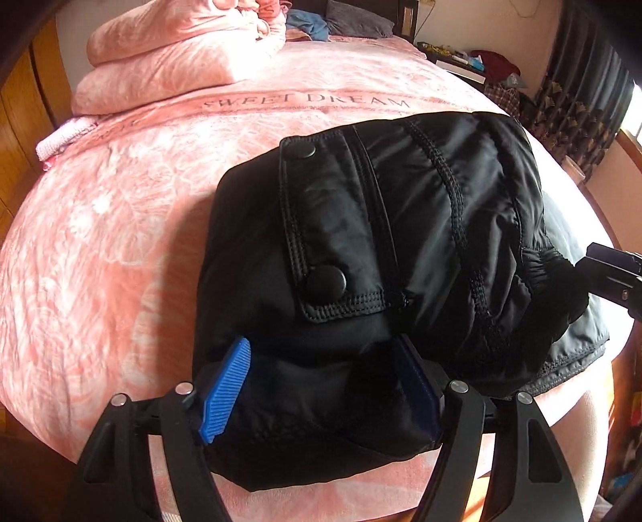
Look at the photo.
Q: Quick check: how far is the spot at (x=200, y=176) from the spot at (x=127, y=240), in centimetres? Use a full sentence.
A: The actual distance between the spot at (x=200, y=176) and the spot at (x=127, y=240) is close to 11.4 centimetres.
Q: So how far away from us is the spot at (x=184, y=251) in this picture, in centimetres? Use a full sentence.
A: Measured from the camera, the spot at (x=184, y=251) is 20.2 centimetres away.
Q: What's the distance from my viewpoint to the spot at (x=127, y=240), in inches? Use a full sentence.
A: From the viewpoint of this photo, the spot at (x=127, y=240) is 8.1 inches away.
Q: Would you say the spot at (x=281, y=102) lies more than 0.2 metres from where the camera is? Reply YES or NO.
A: YES
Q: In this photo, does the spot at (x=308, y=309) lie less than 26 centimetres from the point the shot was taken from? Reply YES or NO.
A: YES
